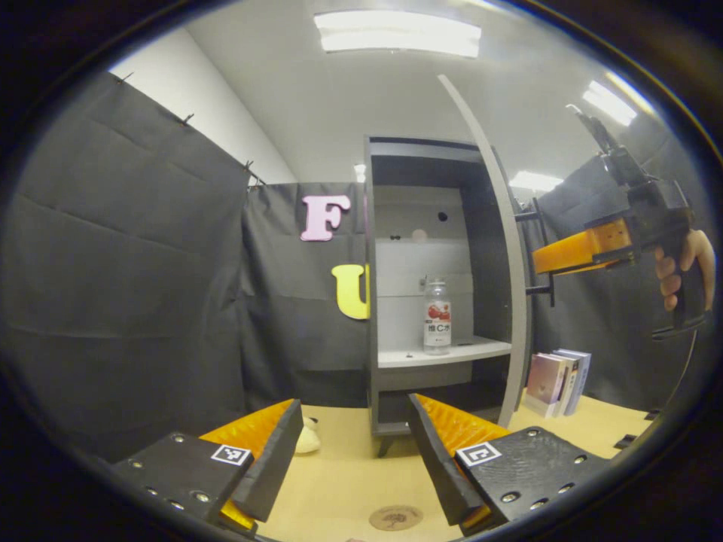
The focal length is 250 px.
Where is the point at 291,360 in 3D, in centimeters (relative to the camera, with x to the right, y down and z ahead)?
(-33.9, 50.0, 107.6)

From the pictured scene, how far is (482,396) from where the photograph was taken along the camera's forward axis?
1.875 feet

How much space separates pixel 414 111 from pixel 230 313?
3.05 metres

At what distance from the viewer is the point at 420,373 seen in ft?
2.40

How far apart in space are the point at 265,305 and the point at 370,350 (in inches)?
32.16

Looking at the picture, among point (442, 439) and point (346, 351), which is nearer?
point (442, 439)

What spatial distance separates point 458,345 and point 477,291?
0.794 ft

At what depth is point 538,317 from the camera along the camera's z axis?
104.5 cm

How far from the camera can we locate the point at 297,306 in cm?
114.8

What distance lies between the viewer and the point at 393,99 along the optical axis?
214.5cm

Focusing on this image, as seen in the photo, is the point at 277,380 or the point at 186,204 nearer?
the point at 186,204

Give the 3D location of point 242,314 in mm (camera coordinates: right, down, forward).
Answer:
(-622, 260, 1140)

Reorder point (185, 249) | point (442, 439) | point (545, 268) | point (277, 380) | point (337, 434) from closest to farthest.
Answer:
point (442, 439), point (545, 268), point (337, 434), point (185, 249), point (277, 380)

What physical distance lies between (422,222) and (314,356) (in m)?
0.85

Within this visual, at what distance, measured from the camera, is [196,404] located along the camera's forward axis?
27.07 inches

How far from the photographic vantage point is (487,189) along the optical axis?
64.3 cm

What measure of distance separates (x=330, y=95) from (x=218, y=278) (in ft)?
8.86

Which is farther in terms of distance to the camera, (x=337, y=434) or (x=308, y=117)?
(x=308, y=117)

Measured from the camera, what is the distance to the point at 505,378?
0.50m

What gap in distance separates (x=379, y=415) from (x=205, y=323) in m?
0.86

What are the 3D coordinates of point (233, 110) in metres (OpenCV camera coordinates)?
(-1.504, -2.227, 1.980)

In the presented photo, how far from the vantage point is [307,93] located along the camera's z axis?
210.6 centimetres

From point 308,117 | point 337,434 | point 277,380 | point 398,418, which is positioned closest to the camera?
point 398,418
